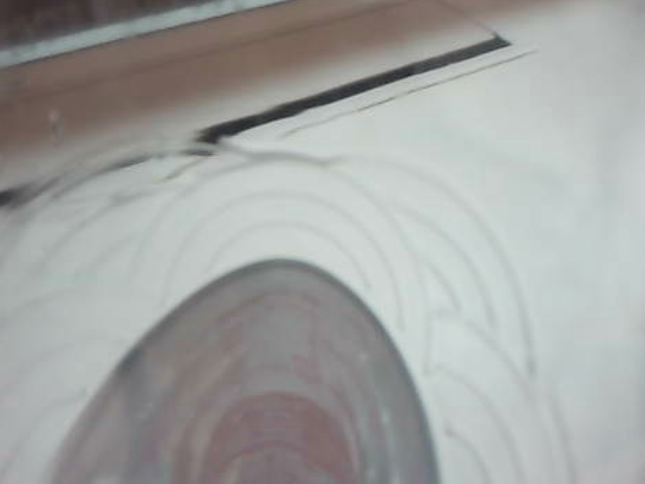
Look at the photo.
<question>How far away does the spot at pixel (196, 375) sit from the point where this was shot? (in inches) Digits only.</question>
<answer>9.5</answer>
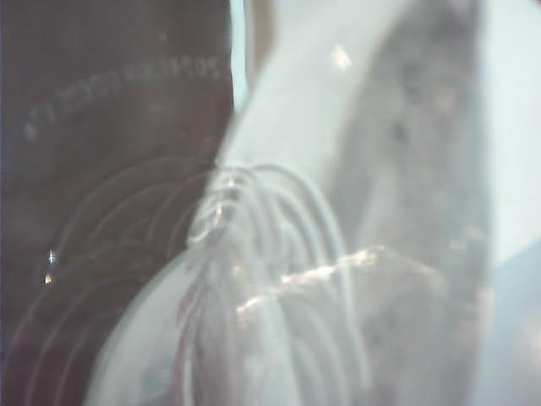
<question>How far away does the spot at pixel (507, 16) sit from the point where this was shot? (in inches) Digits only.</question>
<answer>5.9</answer>
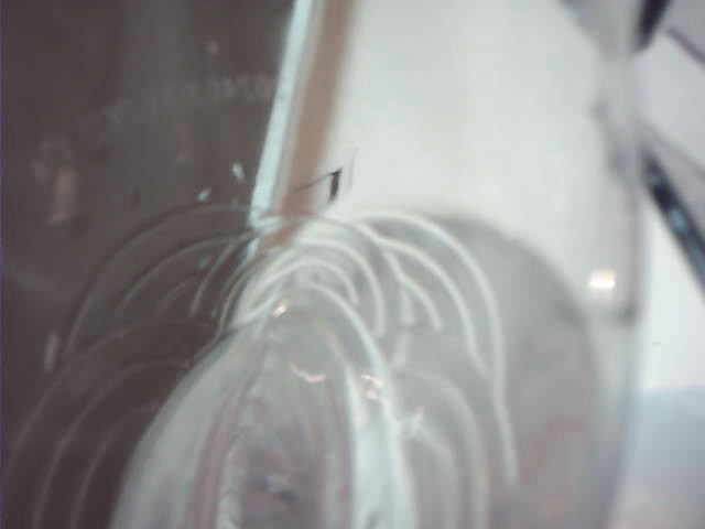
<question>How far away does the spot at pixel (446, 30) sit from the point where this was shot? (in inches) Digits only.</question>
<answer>11.9</answer>
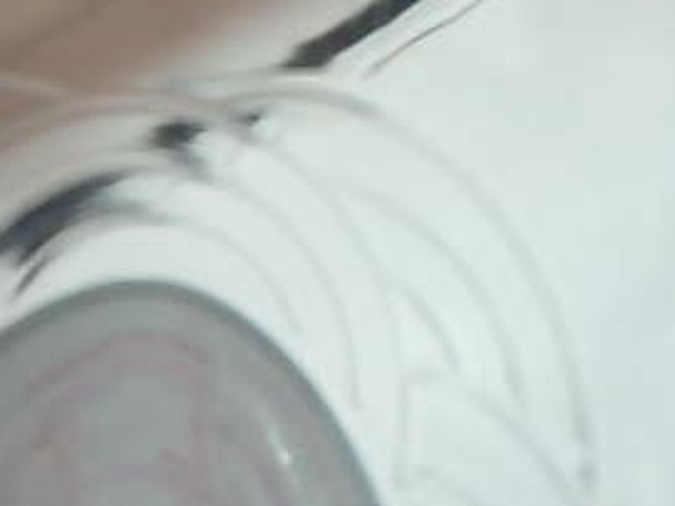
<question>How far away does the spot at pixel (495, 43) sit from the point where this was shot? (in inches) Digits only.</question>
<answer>14.9</answer>
